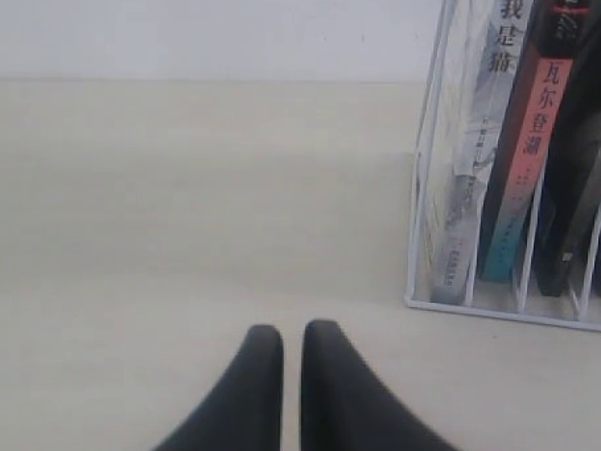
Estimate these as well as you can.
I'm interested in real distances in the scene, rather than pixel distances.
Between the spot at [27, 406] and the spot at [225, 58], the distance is 42.2 cm.
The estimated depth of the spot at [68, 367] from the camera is 35.3 cm.
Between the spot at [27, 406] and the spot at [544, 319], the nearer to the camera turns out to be the spot at [27, 406].
